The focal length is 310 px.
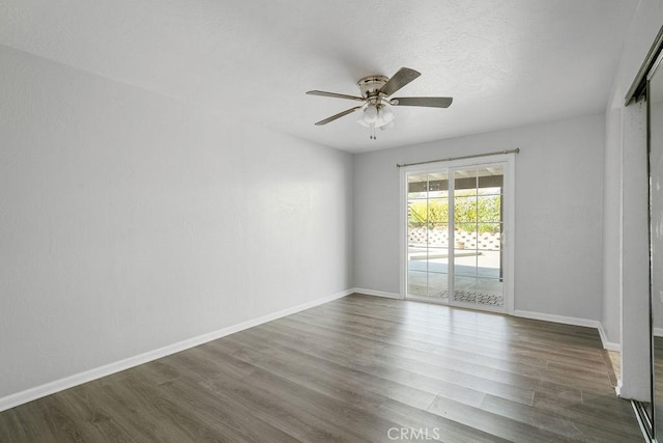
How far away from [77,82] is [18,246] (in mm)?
1366

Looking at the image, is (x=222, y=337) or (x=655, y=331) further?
(x=222, y=337)

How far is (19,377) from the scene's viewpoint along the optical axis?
7.44 feet

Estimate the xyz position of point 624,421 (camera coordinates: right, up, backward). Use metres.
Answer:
(1.86, -1.27, -1.98)

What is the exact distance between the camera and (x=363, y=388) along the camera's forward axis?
241 centimetres

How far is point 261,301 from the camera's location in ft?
13.4

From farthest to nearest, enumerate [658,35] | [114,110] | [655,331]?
[114,110]
[655,331]
[658,35]

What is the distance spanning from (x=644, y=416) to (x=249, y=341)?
3.23 m

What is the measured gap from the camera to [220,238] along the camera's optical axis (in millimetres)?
3625

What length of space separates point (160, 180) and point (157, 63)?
108 centimetres

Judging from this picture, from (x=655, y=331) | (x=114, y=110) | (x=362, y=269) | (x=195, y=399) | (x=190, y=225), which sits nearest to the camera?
(x=655, y=331)

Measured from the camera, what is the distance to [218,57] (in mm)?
2416

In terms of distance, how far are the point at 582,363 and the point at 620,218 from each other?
4.38 ft

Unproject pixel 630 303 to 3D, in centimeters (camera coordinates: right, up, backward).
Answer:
(210, -58, -219)

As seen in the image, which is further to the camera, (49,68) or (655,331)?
(49,68)

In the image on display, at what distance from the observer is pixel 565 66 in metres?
2.58

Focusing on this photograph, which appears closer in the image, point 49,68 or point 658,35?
point 658,35

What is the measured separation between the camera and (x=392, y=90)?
2.30 meters

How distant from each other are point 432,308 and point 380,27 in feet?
12.5

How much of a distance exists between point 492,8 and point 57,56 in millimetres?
3084

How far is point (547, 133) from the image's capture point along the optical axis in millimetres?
4047

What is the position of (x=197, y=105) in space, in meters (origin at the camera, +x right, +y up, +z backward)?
(-1.45, 1.26, -3.38)

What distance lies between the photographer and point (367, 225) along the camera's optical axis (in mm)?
5684
